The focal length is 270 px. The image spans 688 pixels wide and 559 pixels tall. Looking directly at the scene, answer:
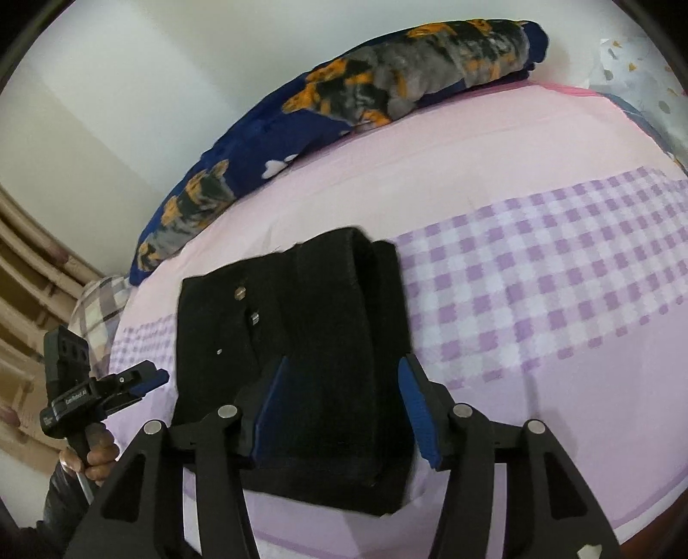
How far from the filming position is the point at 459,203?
20.9 centimetres

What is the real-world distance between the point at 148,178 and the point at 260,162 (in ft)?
1.408

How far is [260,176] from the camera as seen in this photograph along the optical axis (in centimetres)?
41.4

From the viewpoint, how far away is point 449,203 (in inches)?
8.47

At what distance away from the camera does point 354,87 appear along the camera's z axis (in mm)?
294

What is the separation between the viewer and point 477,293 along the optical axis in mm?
164

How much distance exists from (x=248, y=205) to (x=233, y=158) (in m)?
0.091

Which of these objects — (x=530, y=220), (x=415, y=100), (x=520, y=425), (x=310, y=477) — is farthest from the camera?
(x=415, y=100)

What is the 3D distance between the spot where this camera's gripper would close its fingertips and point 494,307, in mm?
104

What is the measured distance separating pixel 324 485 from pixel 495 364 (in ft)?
0.416

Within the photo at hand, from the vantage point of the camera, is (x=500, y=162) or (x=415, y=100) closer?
(x=500, y=162)

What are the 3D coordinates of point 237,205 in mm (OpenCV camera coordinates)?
(-202, -163, 458)

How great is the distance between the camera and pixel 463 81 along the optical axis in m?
0.270

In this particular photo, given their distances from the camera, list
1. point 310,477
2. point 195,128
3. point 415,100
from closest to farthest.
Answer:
point 310,477
point 415,100
point 195,128

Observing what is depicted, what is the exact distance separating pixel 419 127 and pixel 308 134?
16.9 cm

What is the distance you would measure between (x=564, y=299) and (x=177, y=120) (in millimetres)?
709

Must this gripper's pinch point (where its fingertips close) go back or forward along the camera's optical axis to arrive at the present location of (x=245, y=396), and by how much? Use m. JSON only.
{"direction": "back", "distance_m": 0.047}

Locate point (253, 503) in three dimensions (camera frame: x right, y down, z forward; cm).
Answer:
(-6.9, 16.3, 14.3)

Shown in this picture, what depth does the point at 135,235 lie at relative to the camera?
691 mm

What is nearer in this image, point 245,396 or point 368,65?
point 245,396

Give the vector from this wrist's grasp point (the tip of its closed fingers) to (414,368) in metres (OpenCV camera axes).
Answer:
(0.028, -0.005, -0.030)

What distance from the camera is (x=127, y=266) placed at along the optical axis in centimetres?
82.0

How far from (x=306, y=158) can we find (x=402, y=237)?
285mm

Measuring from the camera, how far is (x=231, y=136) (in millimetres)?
377

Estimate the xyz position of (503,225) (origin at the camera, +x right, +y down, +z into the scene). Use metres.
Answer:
(0.127, -0.051, 0.177)

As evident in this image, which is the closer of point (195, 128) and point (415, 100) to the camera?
point (415, 100)

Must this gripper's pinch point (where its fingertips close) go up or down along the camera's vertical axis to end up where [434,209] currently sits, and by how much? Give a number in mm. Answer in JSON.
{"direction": "up", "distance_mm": 110}
